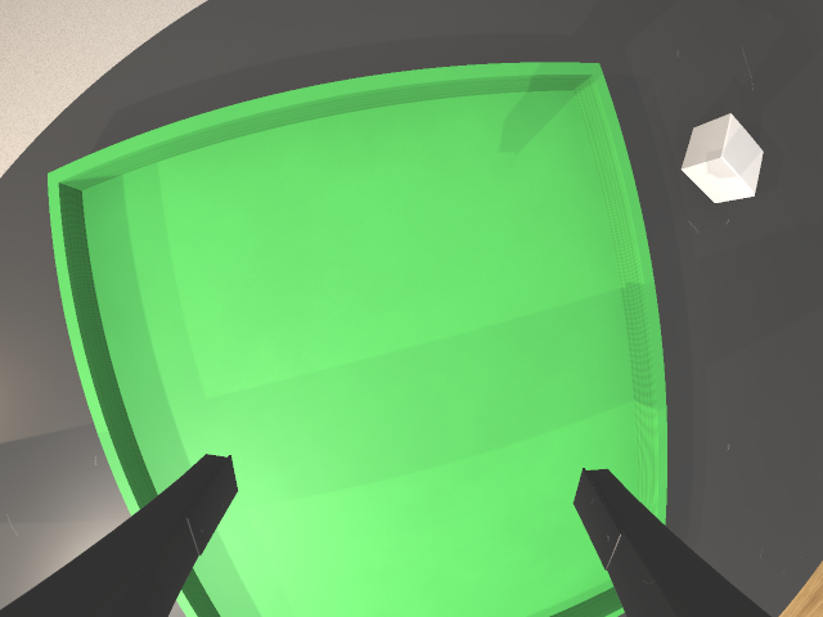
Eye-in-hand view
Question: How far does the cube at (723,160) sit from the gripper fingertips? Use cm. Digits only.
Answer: 21.2

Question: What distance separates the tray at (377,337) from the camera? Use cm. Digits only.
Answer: 17.4

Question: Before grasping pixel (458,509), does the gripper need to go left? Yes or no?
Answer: No

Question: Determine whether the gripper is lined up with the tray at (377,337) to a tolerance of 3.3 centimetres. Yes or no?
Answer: Yes

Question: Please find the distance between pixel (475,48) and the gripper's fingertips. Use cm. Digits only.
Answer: 18.9

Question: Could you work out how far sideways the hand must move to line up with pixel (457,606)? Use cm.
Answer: right: 2.5

